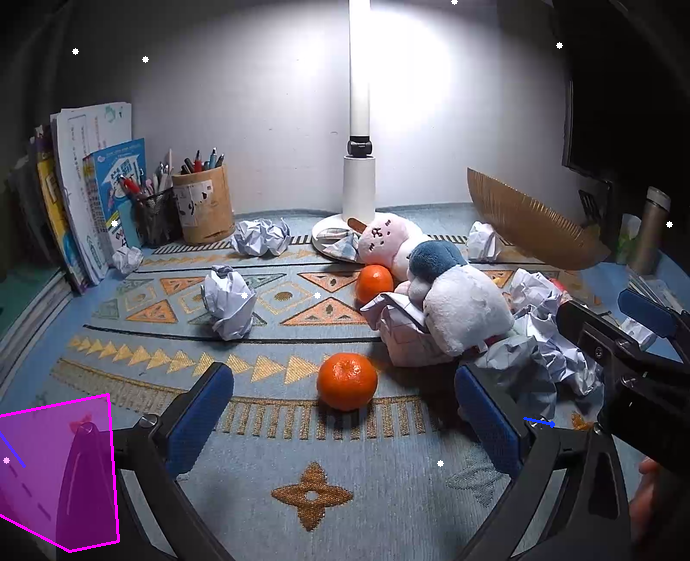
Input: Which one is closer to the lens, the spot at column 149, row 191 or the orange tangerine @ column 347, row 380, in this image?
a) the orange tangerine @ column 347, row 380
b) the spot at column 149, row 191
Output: a
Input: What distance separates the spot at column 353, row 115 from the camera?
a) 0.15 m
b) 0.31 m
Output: b
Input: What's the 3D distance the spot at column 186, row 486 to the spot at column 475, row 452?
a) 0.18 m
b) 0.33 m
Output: a
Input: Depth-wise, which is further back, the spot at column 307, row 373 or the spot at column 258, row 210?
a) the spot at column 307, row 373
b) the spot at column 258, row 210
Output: b
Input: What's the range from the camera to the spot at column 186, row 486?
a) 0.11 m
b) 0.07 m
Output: a
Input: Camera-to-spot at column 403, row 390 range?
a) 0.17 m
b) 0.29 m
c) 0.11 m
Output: a
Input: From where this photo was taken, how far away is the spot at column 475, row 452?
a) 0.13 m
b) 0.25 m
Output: a
